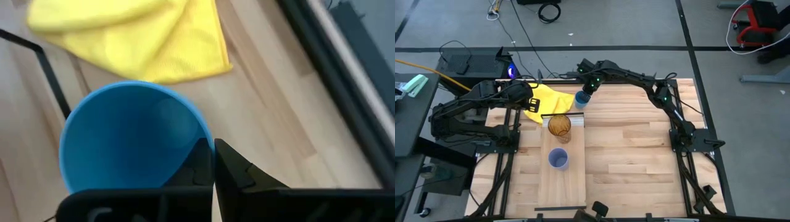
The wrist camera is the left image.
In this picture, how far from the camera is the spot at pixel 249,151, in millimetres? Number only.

218

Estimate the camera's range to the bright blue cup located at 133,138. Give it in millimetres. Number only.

154

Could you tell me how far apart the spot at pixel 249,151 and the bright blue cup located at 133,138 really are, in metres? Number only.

0.126

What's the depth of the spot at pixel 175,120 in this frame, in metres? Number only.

0.172

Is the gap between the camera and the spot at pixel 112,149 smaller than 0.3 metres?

yes

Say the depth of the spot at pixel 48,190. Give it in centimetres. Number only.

24.5

